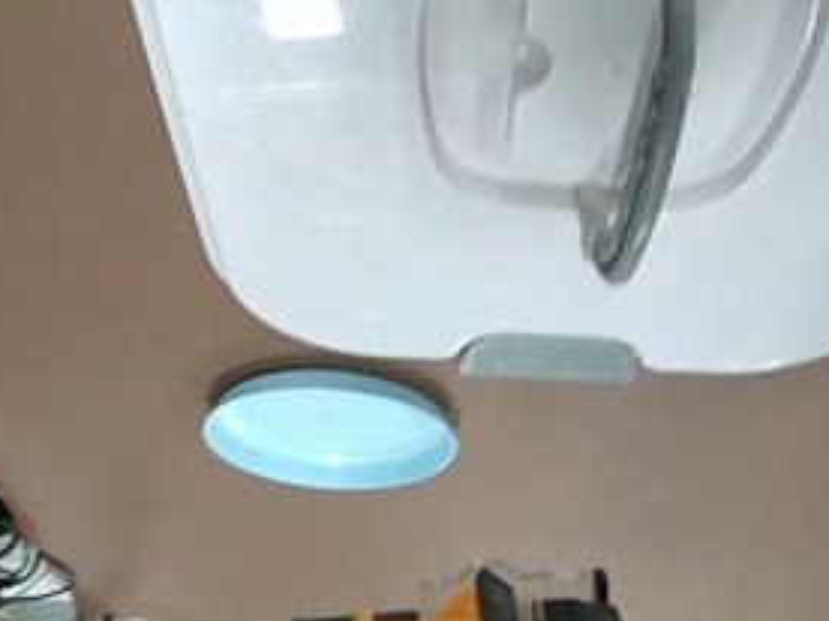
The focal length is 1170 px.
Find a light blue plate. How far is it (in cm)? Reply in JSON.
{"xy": [292, 427], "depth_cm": 86.1}
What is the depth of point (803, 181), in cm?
33.3
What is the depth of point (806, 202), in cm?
34.1
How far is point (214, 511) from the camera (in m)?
1.05
